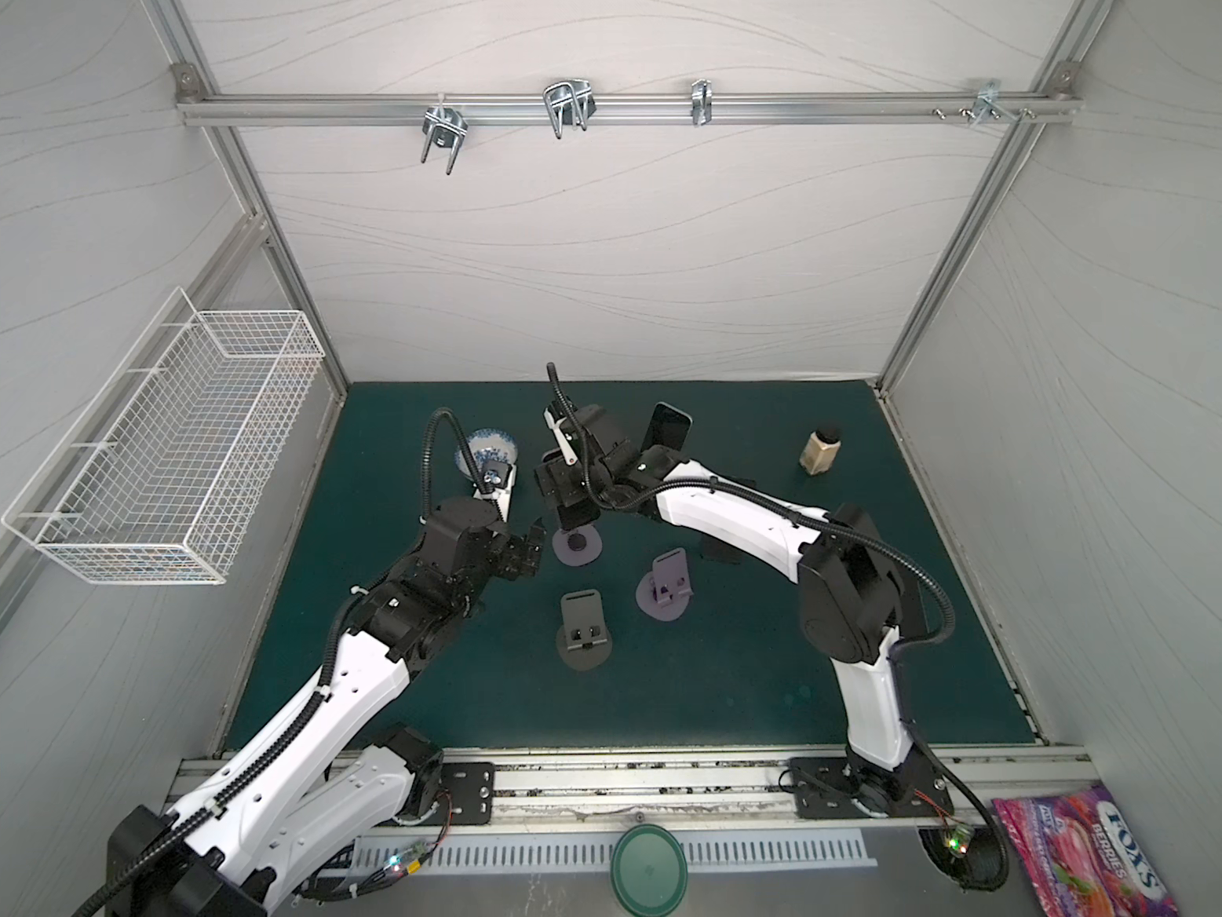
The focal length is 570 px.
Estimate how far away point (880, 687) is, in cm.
58.1
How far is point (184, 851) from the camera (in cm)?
38.8
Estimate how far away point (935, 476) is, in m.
1.14
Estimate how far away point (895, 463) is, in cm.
112.4
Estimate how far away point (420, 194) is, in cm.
94.0
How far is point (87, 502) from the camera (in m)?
0.60
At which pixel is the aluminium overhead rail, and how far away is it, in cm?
(605, 107), 80.2 cm
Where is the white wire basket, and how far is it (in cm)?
(162, 477), 69.4 cm
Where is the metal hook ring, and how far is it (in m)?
(700, 110), 0.797 m
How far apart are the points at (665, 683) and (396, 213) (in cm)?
87.3
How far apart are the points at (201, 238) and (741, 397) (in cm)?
98.7
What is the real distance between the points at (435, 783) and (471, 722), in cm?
14.1
